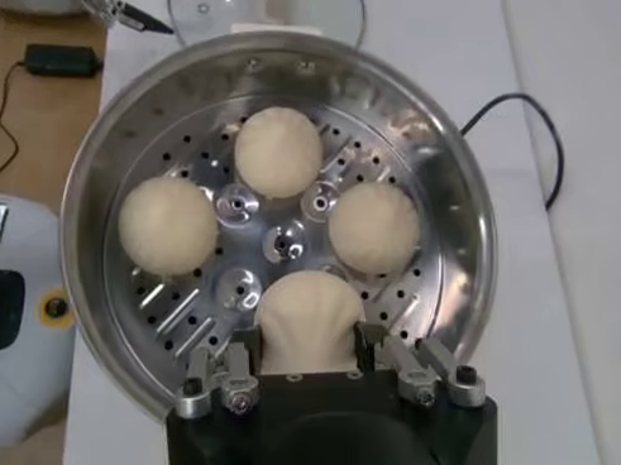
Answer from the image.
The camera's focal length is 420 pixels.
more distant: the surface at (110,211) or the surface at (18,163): the surface at (18,163)
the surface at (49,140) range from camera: 125.2 centimetres
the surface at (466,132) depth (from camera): 57.5 centimetres
